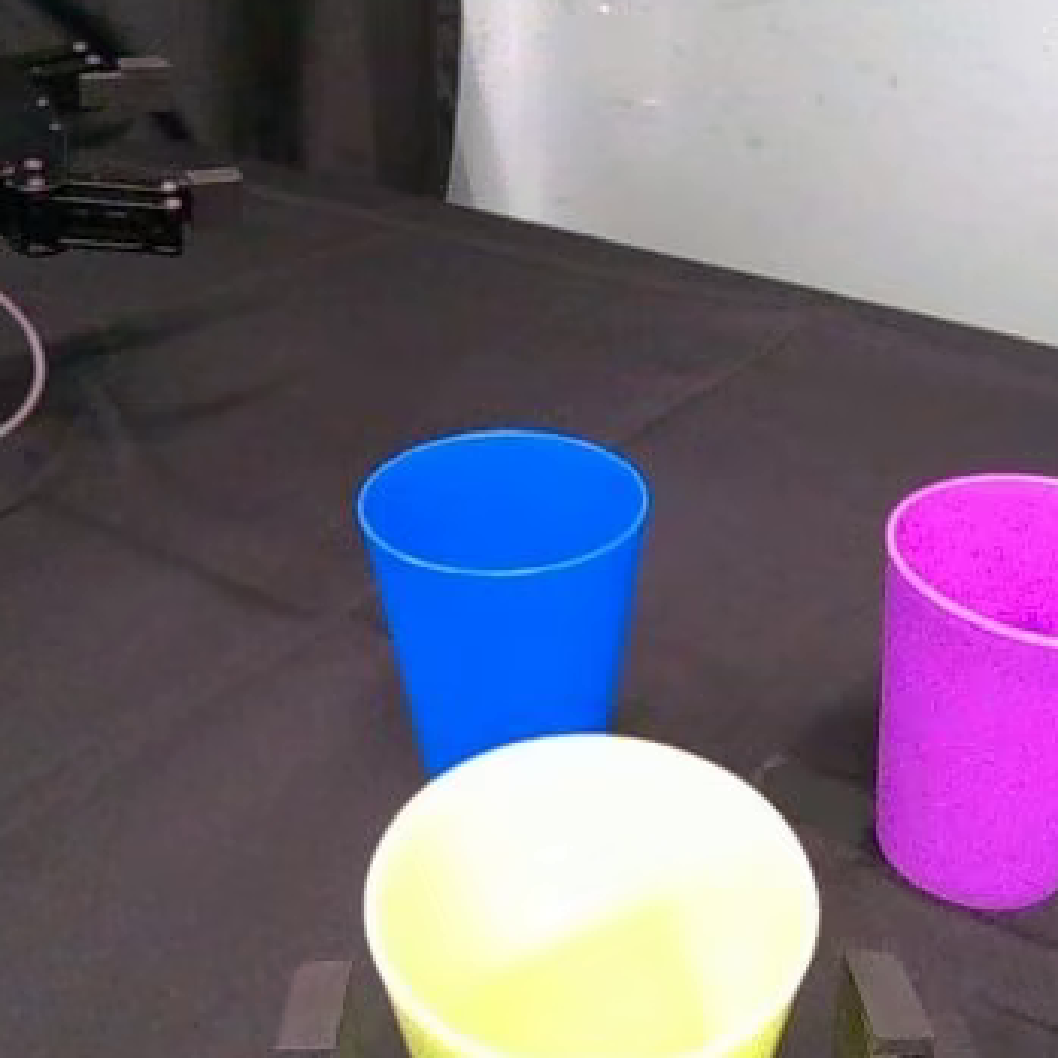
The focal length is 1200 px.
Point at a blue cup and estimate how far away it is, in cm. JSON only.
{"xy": [501, 601], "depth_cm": 24.0}
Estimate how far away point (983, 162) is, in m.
0.765
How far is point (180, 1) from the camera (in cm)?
84.3
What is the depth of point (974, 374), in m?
0.500
